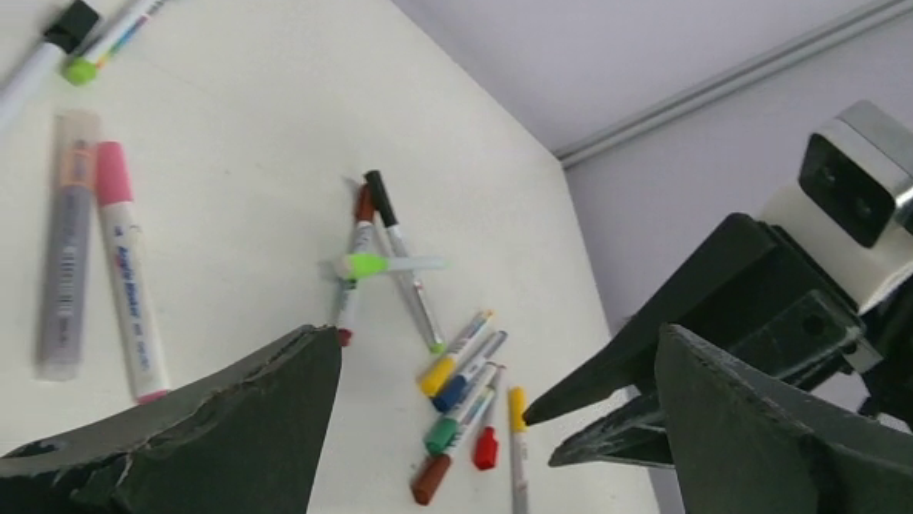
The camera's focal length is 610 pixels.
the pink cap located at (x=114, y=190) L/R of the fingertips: left
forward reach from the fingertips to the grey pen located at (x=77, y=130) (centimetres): 13
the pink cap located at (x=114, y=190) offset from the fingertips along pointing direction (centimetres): 11
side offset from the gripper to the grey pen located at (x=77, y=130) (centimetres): left: 18
